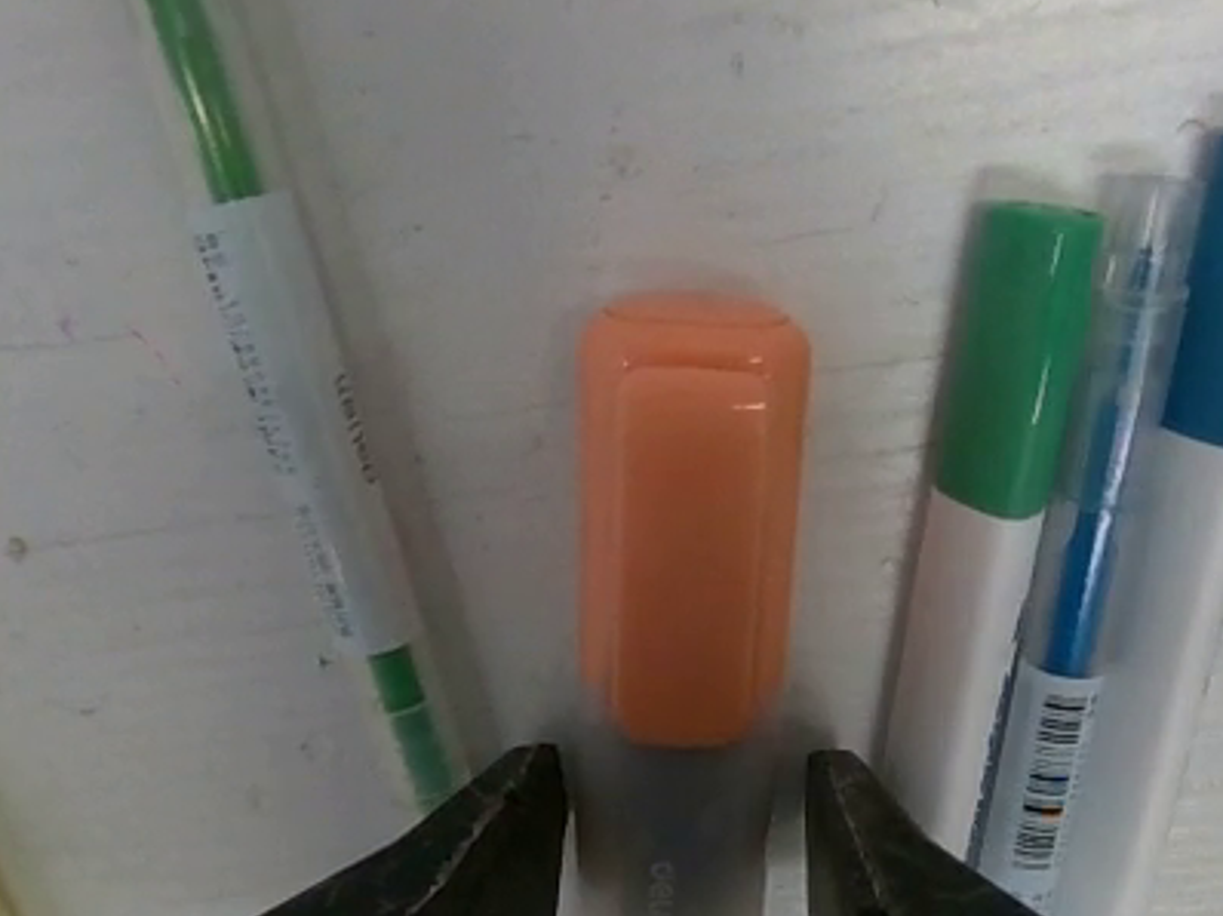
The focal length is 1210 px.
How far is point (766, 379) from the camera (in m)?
0.117
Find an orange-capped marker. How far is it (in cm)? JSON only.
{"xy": [696, 379], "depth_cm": 11.5}
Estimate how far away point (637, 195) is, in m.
0.123
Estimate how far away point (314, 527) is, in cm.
13.5
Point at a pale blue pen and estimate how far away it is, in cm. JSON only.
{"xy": [1147, 210], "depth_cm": 12.2}
